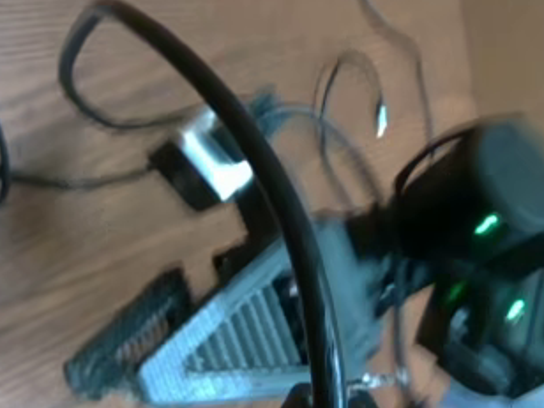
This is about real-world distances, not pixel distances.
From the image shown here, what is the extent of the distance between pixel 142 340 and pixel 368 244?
0.121 metres

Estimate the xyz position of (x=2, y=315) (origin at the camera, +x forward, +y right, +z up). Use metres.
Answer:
(0.343, -0.151, -0.063)

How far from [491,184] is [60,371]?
0.925 ft

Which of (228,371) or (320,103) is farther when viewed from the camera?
(320,103)

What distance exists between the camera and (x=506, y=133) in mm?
261

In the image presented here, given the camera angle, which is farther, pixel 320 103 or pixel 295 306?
pixel 320 103

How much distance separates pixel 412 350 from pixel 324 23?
1.426 feet

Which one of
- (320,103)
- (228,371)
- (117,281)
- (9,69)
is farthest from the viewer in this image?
(320,103)

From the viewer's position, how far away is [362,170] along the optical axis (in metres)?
0.666

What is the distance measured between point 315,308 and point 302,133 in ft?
1.625

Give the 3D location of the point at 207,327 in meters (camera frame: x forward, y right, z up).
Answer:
(0.203, -0.022, -0.043)

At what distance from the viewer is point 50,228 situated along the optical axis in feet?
1.204

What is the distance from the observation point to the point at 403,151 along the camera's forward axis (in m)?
0.753

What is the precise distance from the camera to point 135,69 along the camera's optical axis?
1.378 feet

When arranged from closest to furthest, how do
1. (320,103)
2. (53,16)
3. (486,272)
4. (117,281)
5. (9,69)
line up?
1. (486,272)
2. (9,69)
3. (53,16)
4. (117,281)
5. (320,103)

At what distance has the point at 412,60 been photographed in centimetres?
78.0

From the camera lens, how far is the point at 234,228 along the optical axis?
1.618ft

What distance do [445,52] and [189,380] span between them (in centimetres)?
80.6

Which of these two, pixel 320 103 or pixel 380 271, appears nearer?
pixel 380 271

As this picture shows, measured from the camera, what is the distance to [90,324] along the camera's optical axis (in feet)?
1.267

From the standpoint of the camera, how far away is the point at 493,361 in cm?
29.4

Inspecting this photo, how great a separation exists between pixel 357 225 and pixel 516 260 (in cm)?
8.1

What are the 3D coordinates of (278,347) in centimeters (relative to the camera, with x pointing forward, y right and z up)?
(21.3, 0.3, -5.3)
